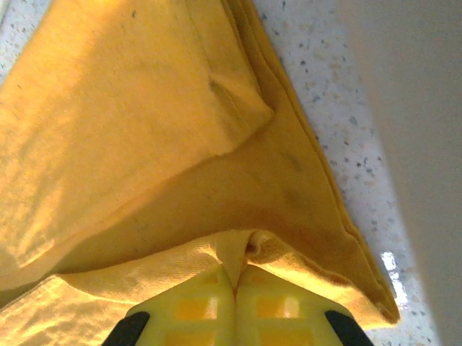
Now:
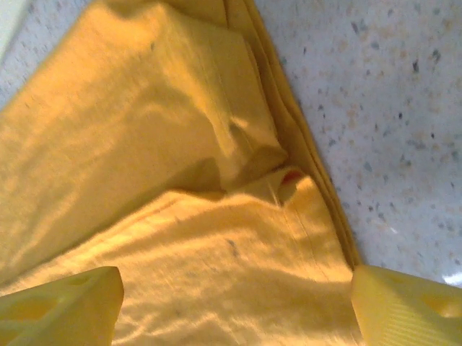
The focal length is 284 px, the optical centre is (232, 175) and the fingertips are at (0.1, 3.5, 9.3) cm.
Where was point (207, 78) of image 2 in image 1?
[185, 38]
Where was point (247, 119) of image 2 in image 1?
[228, 76]
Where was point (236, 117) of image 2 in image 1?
[216, 74]
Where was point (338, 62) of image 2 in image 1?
[317, 13]
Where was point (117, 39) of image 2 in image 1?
[97, 8]
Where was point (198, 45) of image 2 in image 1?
[175, 4]
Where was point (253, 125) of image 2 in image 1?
[235, 85]
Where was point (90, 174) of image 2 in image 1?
[85, 152]
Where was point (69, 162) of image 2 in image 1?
[64, 141]
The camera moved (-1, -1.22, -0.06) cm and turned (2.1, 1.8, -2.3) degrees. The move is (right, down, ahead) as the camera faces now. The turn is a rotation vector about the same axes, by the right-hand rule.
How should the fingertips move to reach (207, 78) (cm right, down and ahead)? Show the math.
Same point in image 1: (185, 38)
Lens distortion: small
Without the rotation = (185, 38) rotated by (-2.1, -1.8, 2.3) degrees = (182, 48)
Disparity in y = 48 - 78 = -30 px
Pixels from centre = 48 - 175 = -127 px
Depth = (focal length · move down - pixels from centre · move ahead) / disparity = (284 · (-1.22) - (-127) · (-0.06)) / (-30) = (-346.48 - 7.62) / (-30) = -354.1 / (-30) = 11.8 cm
Right of the camera = (x - centre x) · depth / focal length = (207 - 232) · 11.8 / 284 = -1.0 cm
Down from the camera = (y - centre y) · depth / focal length = (78 - 175) · 11.8 / 284 = -4.0 cm
Offset = (right, down, depth) - fingertips = (-1.0, -4.0, 11.8) - (0.1, 3.5, 9.3) = (-1.1, -7.5, 2.5) cm
Would the fingertips close on that exact spot? no
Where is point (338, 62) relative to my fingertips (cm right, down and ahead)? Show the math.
Same point in image 1: (317, 13)
Lens distortion: small
Without the rotation = (317, 13) rotated by (-2.1, -1.8, 2.3) degrees = (312, 31)
Disparity in y = 31 - 62 = -31 px
Pixels from centre = 31 - 175 = -144 px
Depth = (focal length · move down - pixels from centre · move ahead) / disparity = (284 · (-1.22) - (-144) · (-0.06)) / (-31) = (-346.48 - 8.64) / (-31) = -355.12 / (-31) = 11.5 cm
Right of the camera = (x - centre x) · depth / focal length = (338 - 232) · 11.5 / 284 = 4.3 cm
Down from the camera = (y - centre y) · depth / focal length = (62 - 175) · 11.5 / 284 = -4.6 cm
Offset = (right, down, depth) - fingertips = (4.3, -4.6, 11.5) - (0.1, 3.5, 9.3) = (4.2, -8.1, 2.2) cm
Would the fingertips close on that exact spot? no
